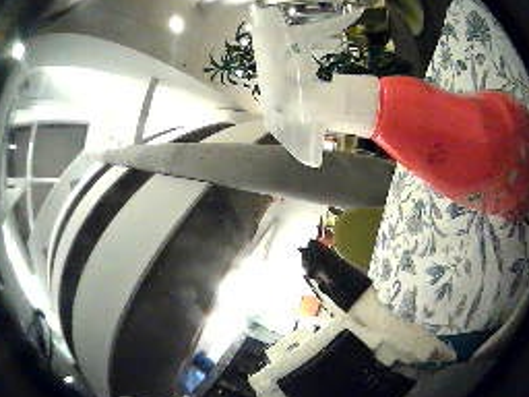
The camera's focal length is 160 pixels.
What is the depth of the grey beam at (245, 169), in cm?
190.2
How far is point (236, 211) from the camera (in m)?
2.633
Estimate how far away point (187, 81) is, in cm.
303.4
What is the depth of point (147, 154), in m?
2.429
